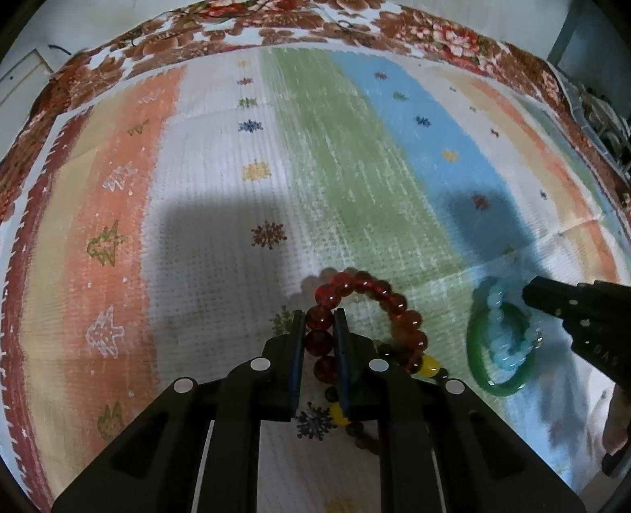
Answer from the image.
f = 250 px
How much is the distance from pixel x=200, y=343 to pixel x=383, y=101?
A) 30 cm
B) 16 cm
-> A)
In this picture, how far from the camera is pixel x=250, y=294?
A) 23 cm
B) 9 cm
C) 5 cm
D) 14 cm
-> D)
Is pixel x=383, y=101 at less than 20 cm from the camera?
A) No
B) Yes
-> A)
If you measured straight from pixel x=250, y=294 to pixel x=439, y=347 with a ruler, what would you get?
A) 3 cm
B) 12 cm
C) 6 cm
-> B)
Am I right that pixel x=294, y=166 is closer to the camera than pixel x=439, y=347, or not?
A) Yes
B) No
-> B)
